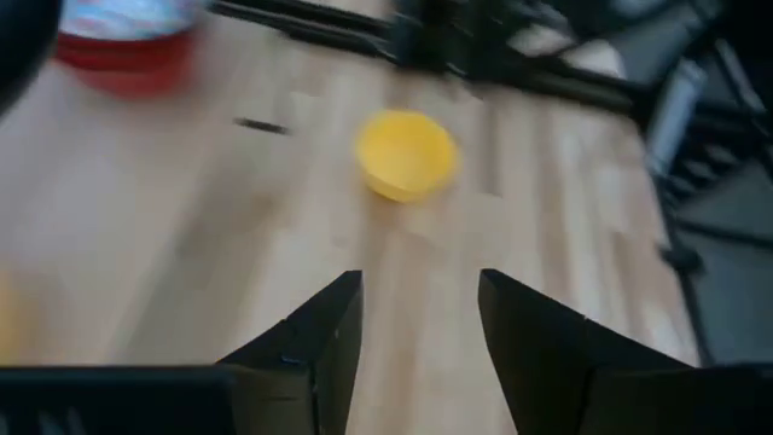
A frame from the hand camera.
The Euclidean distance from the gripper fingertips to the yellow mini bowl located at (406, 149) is 41.7 centimeters.
